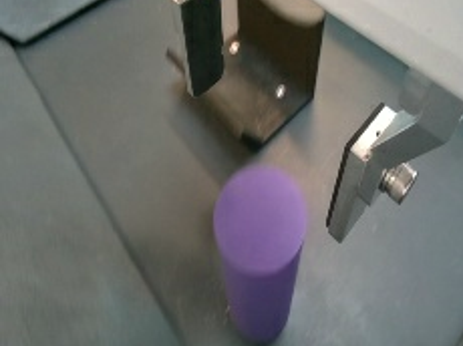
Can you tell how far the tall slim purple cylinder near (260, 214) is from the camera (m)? Roughly 0.17 m from the viewpoint.
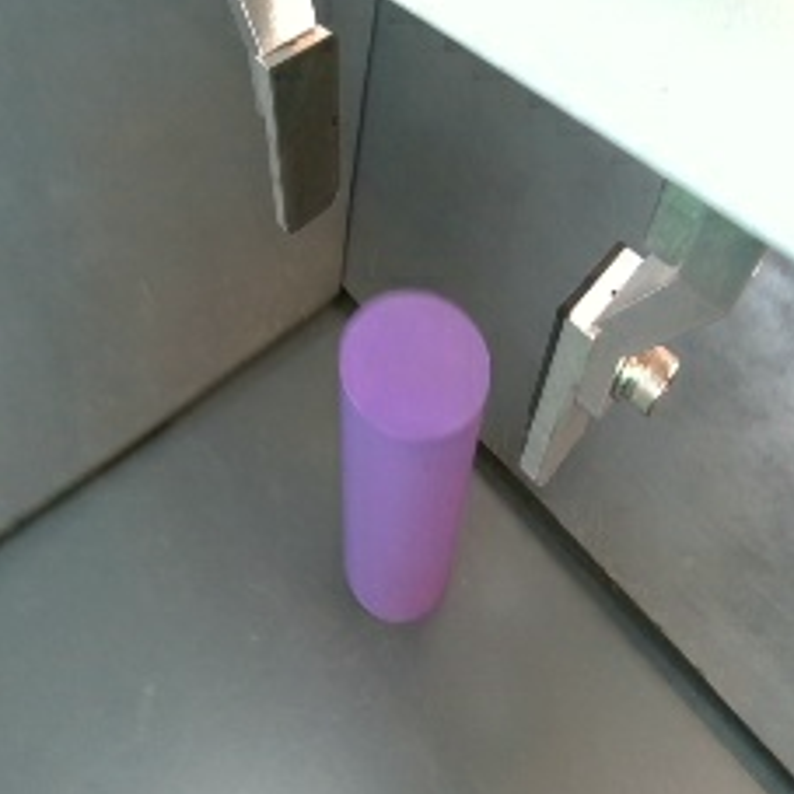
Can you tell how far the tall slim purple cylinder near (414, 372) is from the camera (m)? Roughly 0.18 m from the viewpoint.
